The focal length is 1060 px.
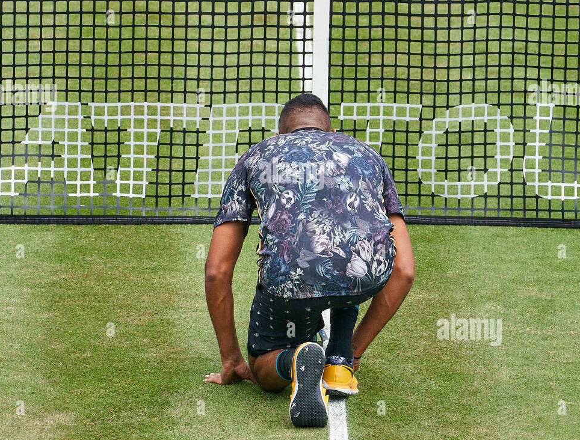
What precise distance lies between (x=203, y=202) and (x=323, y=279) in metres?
4.02

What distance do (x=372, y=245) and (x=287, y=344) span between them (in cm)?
74

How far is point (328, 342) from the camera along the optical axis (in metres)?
6.27

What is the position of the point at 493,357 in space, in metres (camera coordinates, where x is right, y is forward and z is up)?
(1.22, 6.35, -0.83)

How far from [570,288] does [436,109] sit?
410cm

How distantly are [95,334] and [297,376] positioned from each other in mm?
1772

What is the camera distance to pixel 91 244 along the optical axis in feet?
26.5

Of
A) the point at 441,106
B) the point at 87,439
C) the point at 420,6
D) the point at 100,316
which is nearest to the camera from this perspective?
the point at 87,439

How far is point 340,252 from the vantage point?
5.38 m

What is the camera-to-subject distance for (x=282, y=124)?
604cm

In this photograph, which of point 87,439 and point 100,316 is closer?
point 87,439

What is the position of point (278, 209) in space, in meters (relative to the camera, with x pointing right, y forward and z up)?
(-0.06, 5.50, 0.05)

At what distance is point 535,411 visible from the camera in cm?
569

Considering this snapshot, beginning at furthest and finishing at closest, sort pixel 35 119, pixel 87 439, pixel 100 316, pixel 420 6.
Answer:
1. pixel 420 6
2. pixel 35 119
3. pixel 100 316
4. pixel 87 439

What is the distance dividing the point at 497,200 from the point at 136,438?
483 cm

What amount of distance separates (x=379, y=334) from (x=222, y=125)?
3.13 metres

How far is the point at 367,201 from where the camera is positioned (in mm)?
5577

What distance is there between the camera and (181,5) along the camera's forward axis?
46.4 feet

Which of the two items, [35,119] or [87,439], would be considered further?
[35,119]

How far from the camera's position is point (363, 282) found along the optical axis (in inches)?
214

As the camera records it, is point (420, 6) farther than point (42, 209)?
Yes

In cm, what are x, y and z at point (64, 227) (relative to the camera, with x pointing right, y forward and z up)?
(-180, 842, -6)

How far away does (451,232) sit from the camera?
8446 millimetres
